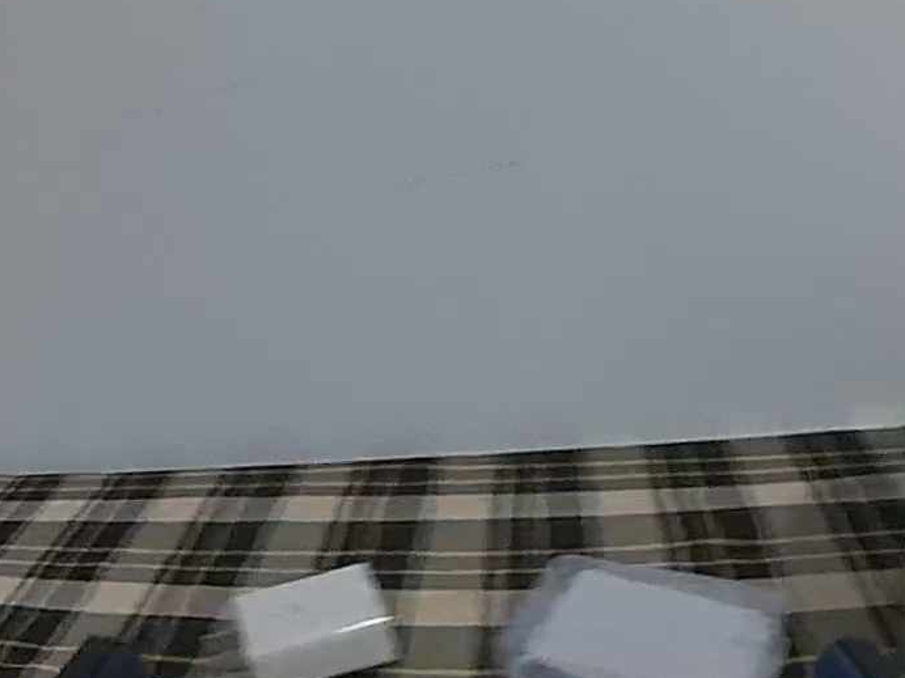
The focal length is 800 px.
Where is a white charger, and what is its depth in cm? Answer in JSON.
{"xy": [328, 623], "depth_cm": 25.0}
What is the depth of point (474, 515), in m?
0.34
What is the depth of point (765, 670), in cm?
21.7
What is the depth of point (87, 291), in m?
0.38
